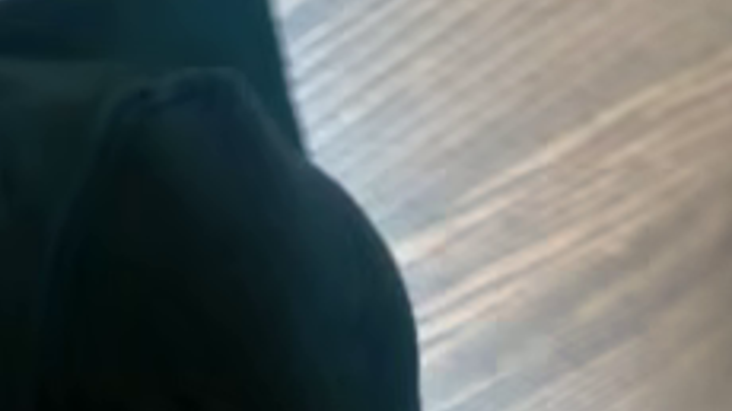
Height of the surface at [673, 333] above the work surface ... 0 centimeters.
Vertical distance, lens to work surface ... 40 centimeters.
